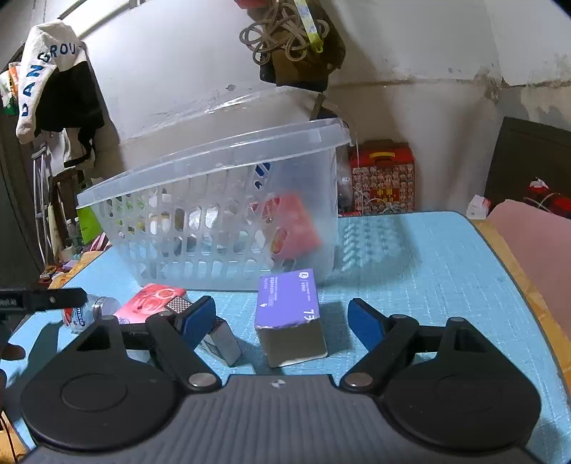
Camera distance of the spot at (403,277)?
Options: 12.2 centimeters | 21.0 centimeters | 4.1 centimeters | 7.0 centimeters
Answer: 21.0 centimeters
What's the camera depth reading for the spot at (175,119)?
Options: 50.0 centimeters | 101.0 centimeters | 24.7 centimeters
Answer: 101.0 centimeters
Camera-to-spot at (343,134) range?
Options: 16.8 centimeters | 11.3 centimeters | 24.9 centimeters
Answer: 16.8 centimeters
